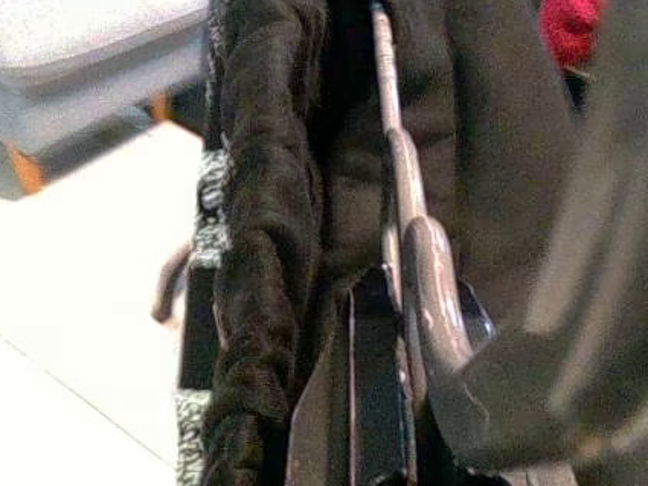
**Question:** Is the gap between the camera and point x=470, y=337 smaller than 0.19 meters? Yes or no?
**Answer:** Yes

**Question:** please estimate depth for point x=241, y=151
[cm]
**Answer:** 10.0

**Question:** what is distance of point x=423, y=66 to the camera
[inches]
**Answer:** 5.3

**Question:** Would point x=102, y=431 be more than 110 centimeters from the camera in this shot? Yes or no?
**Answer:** No

